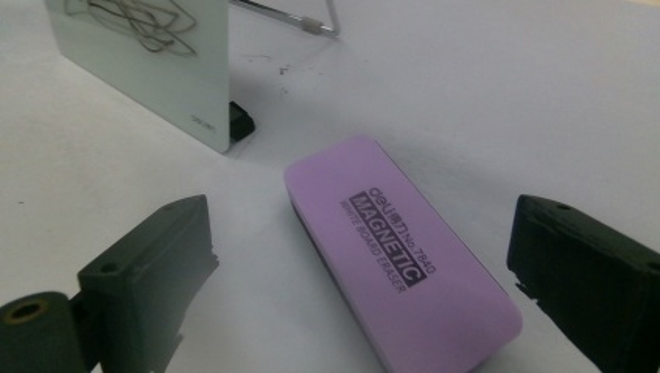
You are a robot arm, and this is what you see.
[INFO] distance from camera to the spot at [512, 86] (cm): 23
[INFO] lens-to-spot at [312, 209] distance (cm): 15
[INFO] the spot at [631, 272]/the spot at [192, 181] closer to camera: spot at [631, 272]
